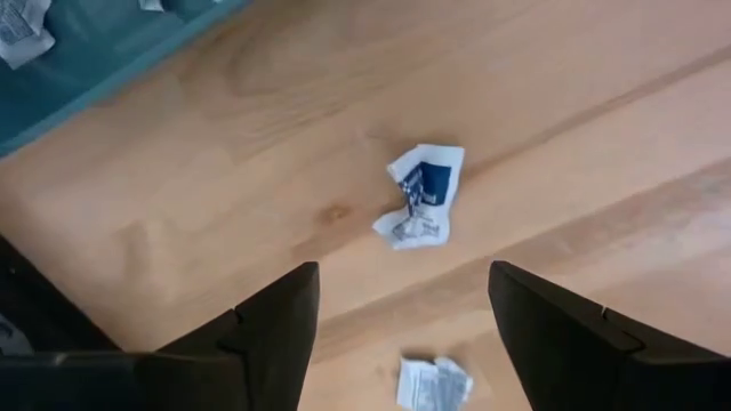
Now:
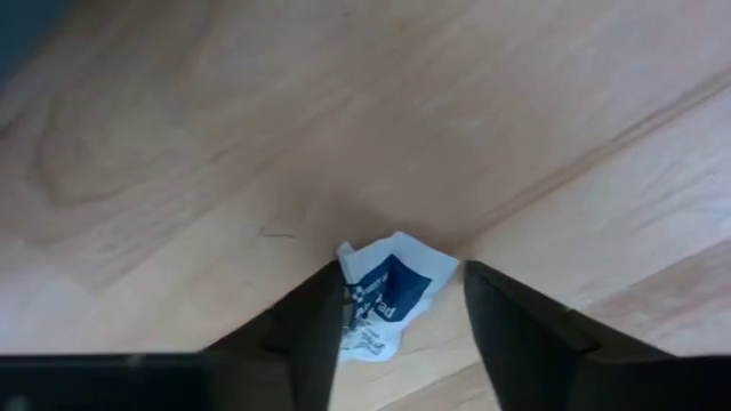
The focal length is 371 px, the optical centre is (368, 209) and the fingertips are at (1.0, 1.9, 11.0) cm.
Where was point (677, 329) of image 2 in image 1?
[621, 248]
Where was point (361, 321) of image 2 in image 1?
[416, 209]
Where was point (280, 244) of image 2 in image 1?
[377, 144]
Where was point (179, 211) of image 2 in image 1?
[317, 109]
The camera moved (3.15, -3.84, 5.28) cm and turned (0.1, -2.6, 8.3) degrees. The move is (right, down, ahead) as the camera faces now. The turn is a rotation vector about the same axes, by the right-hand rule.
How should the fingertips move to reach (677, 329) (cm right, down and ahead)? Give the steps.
In image 1: (621, 248)
Lens distortion: small
With the camera's turn undone = (621, 248) rotated by (-0.1, 2.6, -8.3) degrees = (650, 211)
Disparity in y = 211 − 329 = -118 px
Pixels from centre = 211 − 209 = 2 px
Depth = (focal length × move down − pixels from centre × move ahead) ÷ disparity = (371 × (-3.84) − 2 × 5.28) ÷ (-118) = (-1424.64 − 10.56) ÷ (-118) = -1435.2 ÷ (-118) = 12.2 cm
Right of the camera ≈ 10.3 cm
Down from the camera ≈ 4.0 cm
From the fingertips = (right, down, depth) − fingertips = (10.3, 4.0, 12.2) − (1.0, 1.9, 11.0) = (9.3, 2.1, 1.2) cm
Would closing now pinch that exact spot? no
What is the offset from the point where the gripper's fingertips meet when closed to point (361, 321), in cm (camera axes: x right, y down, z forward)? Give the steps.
In image 1: (416, 209)
Lens distortion: small
With the camera's turn undone = (416, 209) rotated by (-0.1, 2.6, -8.3) degrees = (433, 201)
Disparity in y = 201 − 321 = -120 px
Pixels from centre = 201 − 209 = -8 px
Depth = (focal length × move down − pixels from centre × move ahead) ÷ disparity = (371 × (-3.84) − (-8) × 5.28) ÷ (-120) = (-1424.64 − (-42.24)) ÷ (-120) = -1382.4 ÷ (-120) = 11.5 cm
Right of the camera = (x − centre x) × depth ÷ focal length = (361 − 368) × 11.5 ÷ 371 = -0.2 cm
Down from the camera = (y − centre y) × depth ÷ focal length = (321 − 209) × 11.5 ÷ 371 = 3.5 cm
From the fingertips = (right, down, depth) − fingertips = (-0.2, 3.5, 11.5) − (1.0, 1.9, 11.0) = (-1.2, 1.6, 0.5) cm
Would closing now pinch that exact spot? maybe
